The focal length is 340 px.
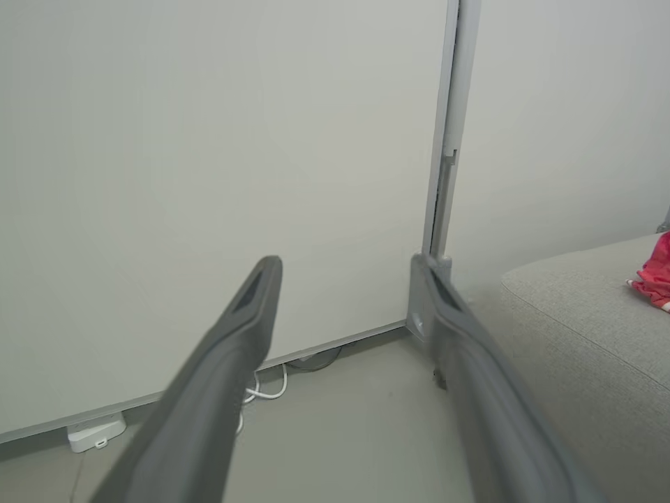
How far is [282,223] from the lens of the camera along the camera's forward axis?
0.650 metres

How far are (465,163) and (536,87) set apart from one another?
24.6cm

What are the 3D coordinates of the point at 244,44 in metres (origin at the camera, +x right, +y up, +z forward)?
(-0.136, 0.315, 0.513)

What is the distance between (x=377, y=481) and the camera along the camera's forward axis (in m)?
0.597

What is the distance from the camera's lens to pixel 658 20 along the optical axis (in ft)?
2.607

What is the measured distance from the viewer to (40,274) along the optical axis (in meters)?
0.537

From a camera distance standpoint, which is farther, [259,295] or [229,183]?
[229,183]

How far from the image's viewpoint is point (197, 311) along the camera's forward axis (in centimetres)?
65.6

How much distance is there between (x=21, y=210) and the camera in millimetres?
496

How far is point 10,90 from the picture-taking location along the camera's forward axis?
439 millimetres

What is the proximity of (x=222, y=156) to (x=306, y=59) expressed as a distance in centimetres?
21.1

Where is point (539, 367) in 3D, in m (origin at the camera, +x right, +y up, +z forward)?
(0.276, -0.157, 0.442)

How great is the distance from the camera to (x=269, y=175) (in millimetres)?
606

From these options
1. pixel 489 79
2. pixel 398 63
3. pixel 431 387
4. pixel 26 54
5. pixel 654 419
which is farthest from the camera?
pixel 431 387

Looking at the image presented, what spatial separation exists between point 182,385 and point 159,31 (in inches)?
22.23

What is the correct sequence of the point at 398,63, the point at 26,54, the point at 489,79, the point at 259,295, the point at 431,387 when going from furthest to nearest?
the point at 431,387 → the point at 489,79 → the point at 398,63 → the point at 26,54 → the point at 259,295

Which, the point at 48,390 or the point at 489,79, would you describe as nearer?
the point at 48,390

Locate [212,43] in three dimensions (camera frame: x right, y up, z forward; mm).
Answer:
(-179, 306, 499)

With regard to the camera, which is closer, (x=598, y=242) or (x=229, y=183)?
(x=229, y=183)

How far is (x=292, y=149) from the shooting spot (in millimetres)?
602

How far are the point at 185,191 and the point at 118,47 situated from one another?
0.705 ft

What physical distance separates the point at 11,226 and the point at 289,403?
57.9 centimetres

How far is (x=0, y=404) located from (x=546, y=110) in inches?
49.32
